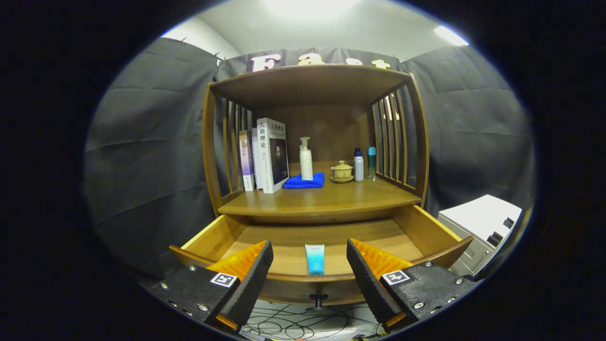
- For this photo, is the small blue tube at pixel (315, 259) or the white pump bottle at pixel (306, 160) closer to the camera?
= small blue tube
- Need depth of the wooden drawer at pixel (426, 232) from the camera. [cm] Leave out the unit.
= 24.6
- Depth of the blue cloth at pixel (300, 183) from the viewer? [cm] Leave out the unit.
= 52.8
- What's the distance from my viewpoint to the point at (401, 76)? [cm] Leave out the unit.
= 26.9
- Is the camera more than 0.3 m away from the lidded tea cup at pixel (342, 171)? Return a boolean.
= True
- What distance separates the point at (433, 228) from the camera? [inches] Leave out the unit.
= 8.7
